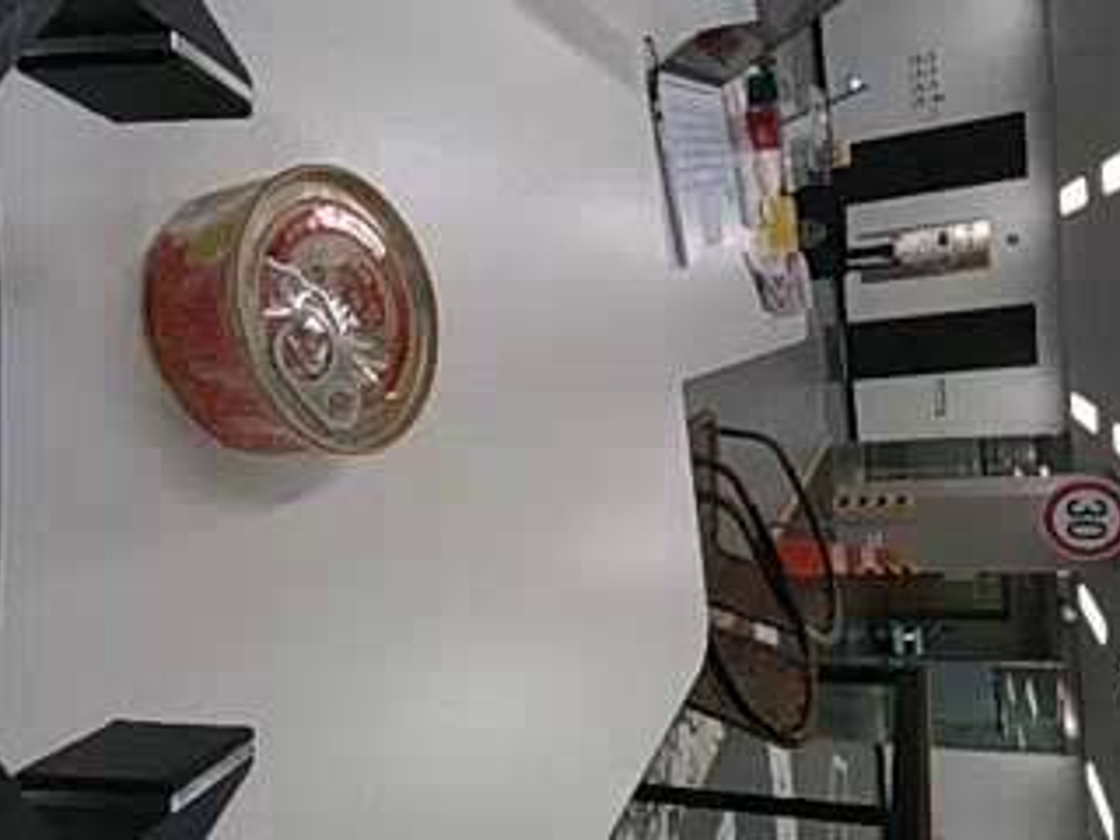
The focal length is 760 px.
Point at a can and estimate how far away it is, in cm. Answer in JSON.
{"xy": [295, 309], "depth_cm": 18.7}
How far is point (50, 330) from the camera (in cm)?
15.9
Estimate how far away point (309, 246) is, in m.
0.193
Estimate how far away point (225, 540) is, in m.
0.196
